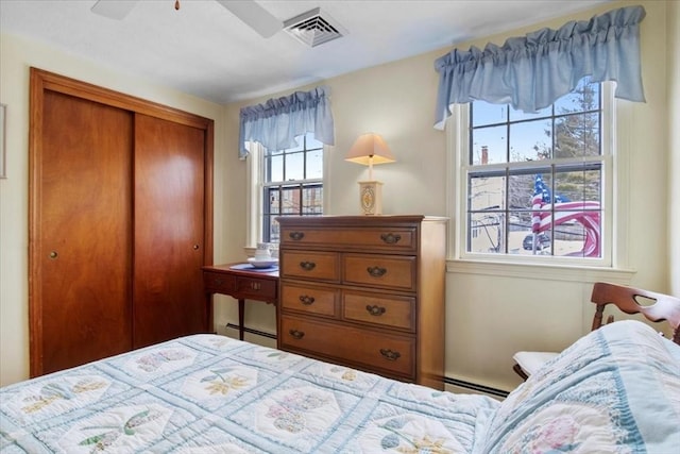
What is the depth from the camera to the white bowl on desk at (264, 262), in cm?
287.9
